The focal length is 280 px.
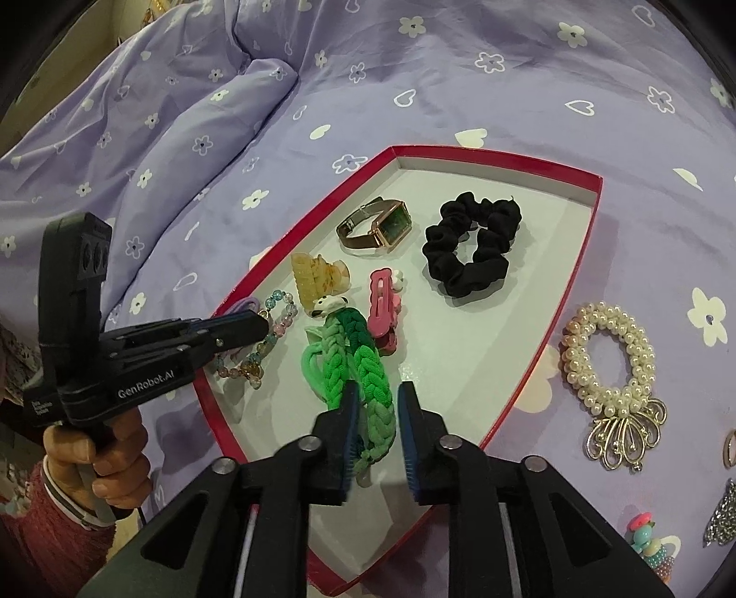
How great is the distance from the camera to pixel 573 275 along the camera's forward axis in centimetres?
11.2

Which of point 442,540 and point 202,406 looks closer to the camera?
point 442,540

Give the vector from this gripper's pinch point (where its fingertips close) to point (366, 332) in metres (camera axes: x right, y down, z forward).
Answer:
(-0.005, -0.028, 0.013)

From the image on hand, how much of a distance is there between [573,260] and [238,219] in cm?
36.8

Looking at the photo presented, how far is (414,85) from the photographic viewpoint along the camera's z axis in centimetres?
30.1

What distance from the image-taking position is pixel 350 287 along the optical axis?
0.20m

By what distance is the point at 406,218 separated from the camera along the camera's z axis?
8.12 inches

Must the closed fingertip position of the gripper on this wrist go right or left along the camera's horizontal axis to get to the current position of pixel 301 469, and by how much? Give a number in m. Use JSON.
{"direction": "left", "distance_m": 0.021}

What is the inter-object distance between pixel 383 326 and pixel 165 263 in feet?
1.36

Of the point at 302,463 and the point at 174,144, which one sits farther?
the point at 174,144

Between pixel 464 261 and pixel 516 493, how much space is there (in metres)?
0.14

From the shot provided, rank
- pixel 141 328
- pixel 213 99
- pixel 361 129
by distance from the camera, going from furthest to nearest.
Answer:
pixel 213 99
pixel 361 129
pixel 141 328

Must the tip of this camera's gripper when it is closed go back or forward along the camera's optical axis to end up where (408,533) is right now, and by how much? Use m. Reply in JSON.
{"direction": "back", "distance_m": 0.043}

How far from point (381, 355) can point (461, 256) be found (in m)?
0.08

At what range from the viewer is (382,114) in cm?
32.1

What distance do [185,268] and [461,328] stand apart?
0.36m

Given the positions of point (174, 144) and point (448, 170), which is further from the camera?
point (174, 144)

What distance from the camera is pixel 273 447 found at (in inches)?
5.90

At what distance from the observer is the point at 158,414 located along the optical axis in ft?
0.63

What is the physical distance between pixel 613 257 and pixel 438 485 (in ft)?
0.56

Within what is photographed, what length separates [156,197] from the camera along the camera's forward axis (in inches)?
15.51

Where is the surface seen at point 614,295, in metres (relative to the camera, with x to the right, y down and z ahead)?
(0.139, -0.012, 0.120)

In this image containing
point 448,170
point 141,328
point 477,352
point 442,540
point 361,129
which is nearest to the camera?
point 442,540

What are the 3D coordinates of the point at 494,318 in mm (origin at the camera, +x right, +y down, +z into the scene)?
(65, 1, 145)

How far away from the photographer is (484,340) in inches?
5.54

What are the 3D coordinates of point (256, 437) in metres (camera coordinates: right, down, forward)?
(-0.075, 0.078, 0.158)

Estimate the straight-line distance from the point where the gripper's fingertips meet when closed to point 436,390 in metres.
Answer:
0.03
